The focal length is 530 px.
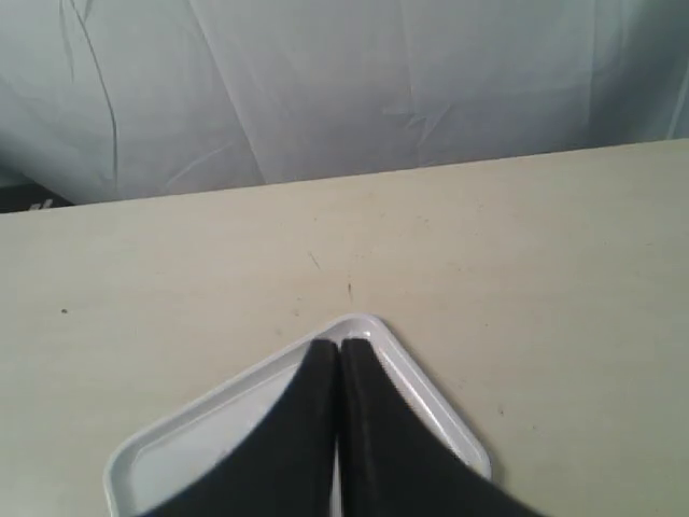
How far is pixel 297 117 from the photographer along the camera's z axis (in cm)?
76.1

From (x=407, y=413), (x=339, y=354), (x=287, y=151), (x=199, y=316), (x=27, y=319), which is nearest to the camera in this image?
(x=407, y=413)

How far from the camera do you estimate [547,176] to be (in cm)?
61.0

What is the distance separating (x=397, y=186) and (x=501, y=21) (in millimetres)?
230

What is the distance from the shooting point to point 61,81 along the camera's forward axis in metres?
0.75

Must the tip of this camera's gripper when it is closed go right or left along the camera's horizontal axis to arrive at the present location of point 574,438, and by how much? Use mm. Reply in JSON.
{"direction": "right", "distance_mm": 175}

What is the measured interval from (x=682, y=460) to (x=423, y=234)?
298mm

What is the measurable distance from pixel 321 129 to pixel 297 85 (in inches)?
3.03

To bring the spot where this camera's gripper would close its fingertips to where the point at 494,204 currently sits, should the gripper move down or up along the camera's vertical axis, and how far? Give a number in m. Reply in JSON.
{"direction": "up", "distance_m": 0.067}

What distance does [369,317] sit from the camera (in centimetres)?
50.0

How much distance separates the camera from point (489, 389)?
440mm

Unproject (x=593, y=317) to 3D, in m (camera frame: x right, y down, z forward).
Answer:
(0.222, 0.072, 0.471)

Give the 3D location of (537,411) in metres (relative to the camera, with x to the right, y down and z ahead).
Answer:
(0.154, 0.139, 0.421)

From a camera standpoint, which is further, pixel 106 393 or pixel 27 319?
pixel 27 319

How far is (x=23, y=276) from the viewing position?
643 millimetres

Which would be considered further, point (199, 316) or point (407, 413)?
point (199, 316)

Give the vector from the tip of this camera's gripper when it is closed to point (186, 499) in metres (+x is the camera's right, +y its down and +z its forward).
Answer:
(-0.017, -0.002, -0.059)

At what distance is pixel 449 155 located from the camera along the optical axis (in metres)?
0.79

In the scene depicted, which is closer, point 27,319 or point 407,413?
point 407,413

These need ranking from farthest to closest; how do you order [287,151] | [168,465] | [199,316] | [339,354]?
[287,151] > [199,316] > [168,465] > [339,354]

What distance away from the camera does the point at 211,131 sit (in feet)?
2.61

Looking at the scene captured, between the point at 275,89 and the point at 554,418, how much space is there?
53.1cm

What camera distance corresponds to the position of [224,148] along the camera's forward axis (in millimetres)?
816

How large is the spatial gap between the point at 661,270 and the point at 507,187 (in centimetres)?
17.8

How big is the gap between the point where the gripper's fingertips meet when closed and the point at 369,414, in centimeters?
3.6

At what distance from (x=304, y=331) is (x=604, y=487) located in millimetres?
273

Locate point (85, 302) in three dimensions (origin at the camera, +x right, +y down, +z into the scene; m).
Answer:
(-0.285, 0.074, 0.594)
